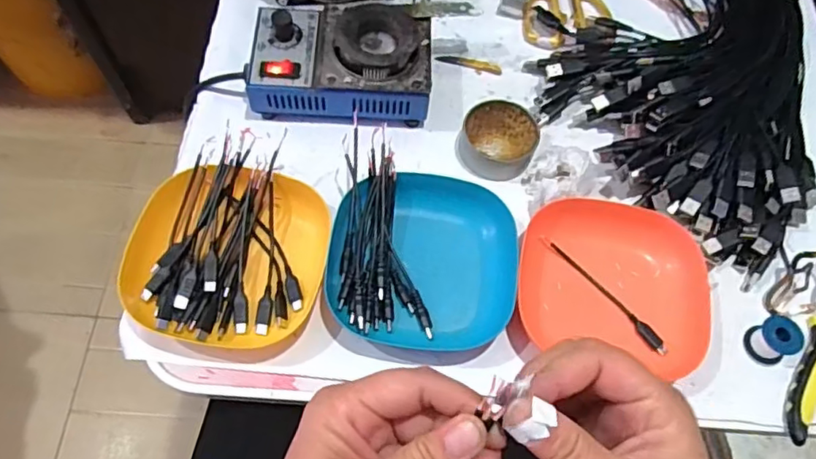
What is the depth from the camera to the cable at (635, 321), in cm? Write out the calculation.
Edges: (553, 242), (664, 354)
Real size across the line of sight ~ 12.2 cm
Apparent size = sqrt((664 - 553)**2 + (354 - 242)**2) = 158 px
Focal length ~ 580 px
Depth = focal length * real size / apparent size = 580 * 12.2 / 158 = 44.8 cm
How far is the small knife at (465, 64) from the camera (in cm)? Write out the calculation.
Edges: (434, 58), (502, 70)
Real size across the line of sight ~ 6.5 cm
Apparent size = sqrt((502 - 434)**2 + (70 - 58)**2) = 69 px
Depth = focal length * real size / apparent size = 580 * 6.5 / 69 = 54.6 cm
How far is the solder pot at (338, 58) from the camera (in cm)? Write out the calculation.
Edges: (250, 55), (431, 67)
Real size across the line of sight ~ 15.6 cm
Apparent size = sqrt((431 - 250)**2 + (67 - 55)**2) = 181 px
Depth = focal length * real size / apparent size = 580 * 15.6 / 181 = 50.0 cm
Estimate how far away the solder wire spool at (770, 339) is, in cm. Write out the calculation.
Edges: (748, 355), (798, 325)
Real size across the line of sight ~ 4.4 cm
Apparent size = sqrt((798 - 748)**2 + (355 - 325)**2) = 58 px
Depth = focal length * real size / apparent size = 580 * 4.4 / 58 = 44.0 cm
